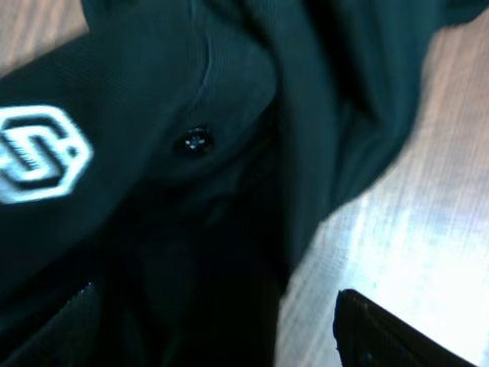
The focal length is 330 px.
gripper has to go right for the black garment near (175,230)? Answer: no
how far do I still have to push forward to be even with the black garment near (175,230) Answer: Moving straight along its axis, the tool tip reaches the level of the black garment near (175,230) after 63 millimeters.
